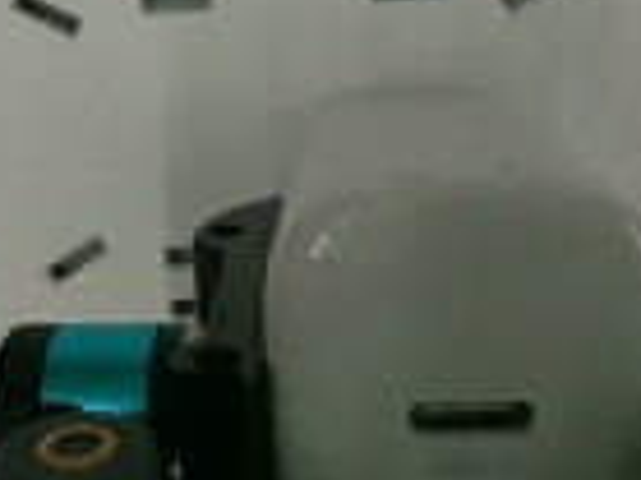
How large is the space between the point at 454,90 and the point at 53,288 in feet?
0.171

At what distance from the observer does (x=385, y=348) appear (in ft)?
0.249

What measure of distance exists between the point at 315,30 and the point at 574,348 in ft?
0.168

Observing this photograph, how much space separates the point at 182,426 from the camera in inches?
3.06

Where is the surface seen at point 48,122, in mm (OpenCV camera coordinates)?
(-31, -13, 113)

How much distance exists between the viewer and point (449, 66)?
0.371ft

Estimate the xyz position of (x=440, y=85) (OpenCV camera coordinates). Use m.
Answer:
(0.014, -0.018, 0.113)

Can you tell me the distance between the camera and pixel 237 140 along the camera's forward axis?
0.376 ft

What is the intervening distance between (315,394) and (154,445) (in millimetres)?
13

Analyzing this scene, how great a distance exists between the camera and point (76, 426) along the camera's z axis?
0.074 m

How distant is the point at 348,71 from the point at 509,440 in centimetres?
5.0

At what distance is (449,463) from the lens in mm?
78

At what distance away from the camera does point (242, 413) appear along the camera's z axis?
0.077 meters

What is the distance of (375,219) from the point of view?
0.240 feet

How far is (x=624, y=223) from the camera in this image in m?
0.074

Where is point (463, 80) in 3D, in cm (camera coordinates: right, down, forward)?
(1.6, -1.8, 11.3)

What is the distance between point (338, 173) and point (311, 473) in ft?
0.078
